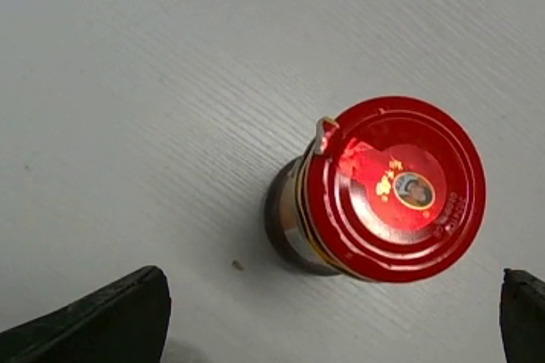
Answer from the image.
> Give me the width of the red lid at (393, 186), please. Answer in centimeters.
6.5 cm
